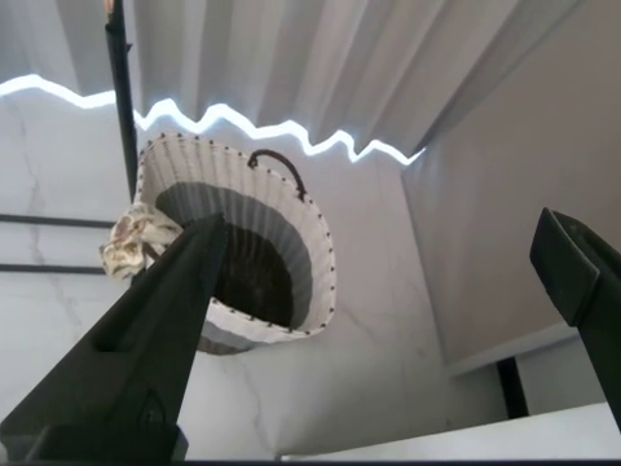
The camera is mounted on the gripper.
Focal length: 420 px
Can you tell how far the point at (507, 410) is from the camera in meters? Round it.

1.3

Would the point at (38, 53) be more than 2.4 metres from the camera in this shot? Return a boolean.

False

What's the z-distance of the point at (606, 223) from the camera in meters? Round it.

0.9

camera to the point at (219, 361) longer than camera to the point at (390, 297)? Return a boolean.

False

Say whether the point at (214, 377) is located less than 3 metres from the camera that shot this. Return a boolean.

True

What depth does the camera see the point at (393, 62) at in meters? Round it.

1.3

